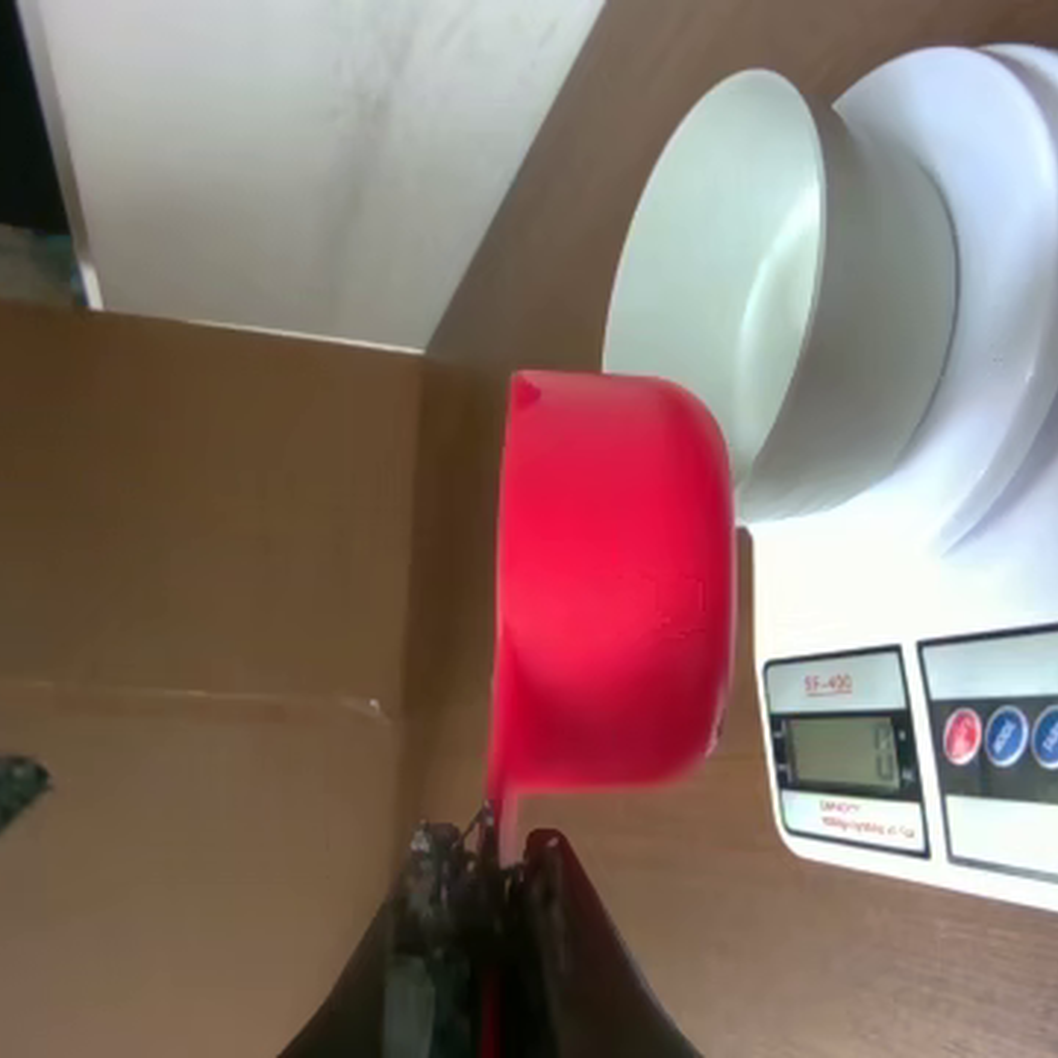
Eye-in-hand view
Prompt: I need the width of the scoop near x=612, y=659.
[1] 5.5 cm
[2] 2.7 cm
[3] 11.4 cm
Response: 2

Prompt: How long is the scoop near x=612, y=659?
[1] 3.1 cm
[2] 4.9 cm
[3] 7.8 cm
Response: 2

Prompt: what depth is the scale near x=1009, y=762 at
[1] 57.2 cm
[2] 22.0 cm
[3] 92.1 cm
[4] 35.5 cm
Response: 2

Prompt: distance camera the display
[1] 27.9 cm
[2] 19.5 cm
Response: 1

